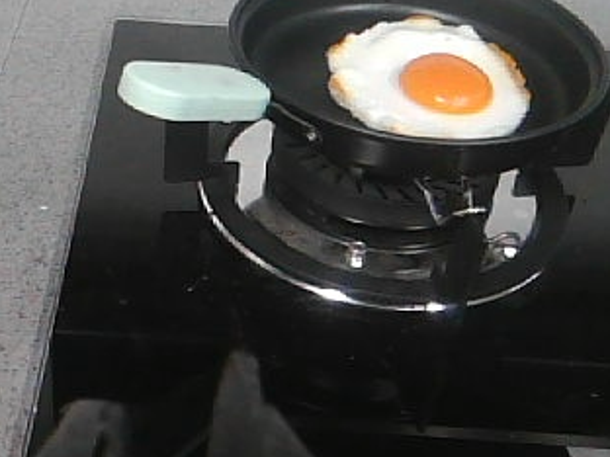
- point <124, 325> range from camera (inches): 15.6
- point <26, 235> z-depth (inches): 17.3
- range offset point <184, 211> behind point <45, 448> (inches): 14.1
